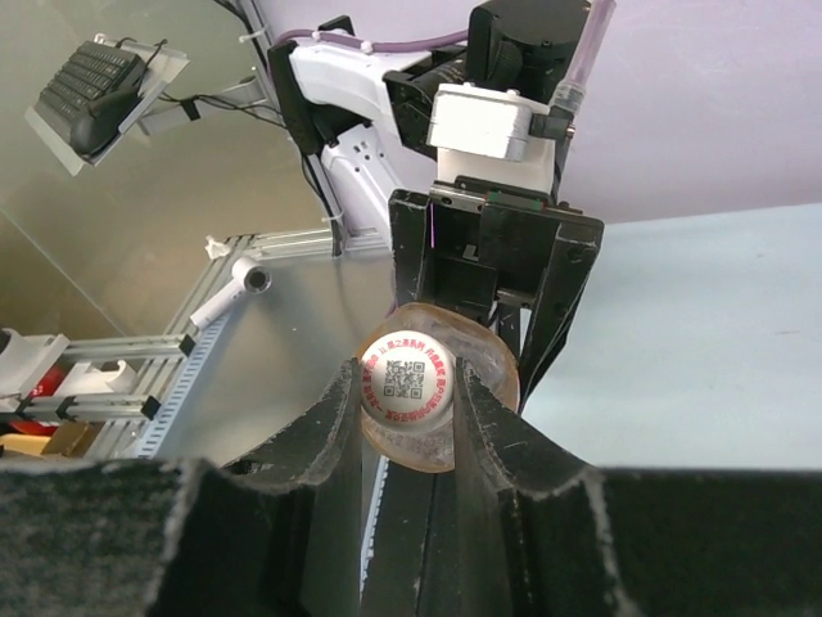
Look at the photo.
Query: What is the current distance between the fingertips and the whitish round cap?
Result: around 0.9 centimeters
